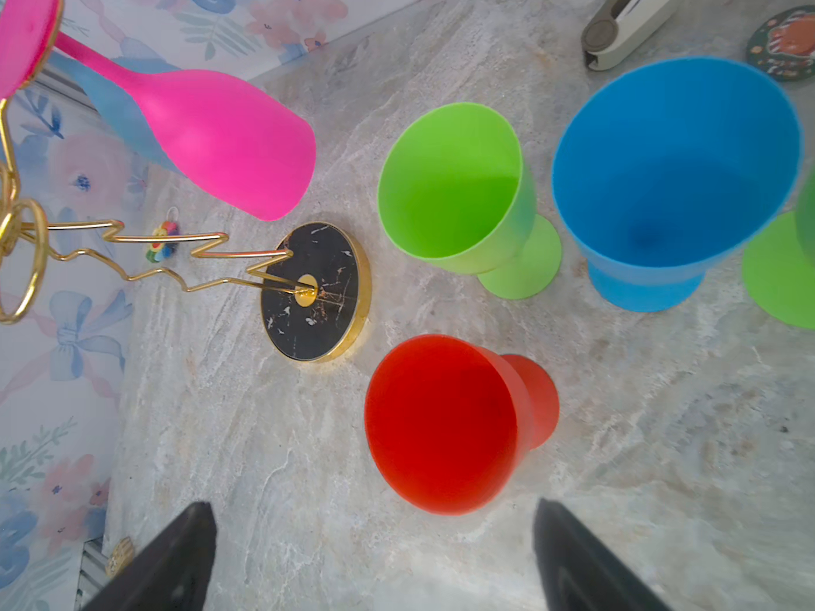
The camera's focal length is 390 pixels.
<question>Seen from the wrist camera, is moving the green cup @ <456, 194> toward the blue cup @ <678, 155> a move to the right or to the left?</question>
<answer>Right</answer>
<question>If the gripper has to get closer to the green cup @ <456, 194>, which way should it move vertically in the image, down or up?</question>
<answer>Up</answer>
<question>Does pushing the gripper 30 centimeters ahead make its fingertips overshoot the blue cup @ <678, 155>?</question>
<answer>Yes</answer>
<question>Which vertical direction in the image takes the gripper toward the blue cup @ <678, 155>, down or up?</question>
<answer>Up</answer>
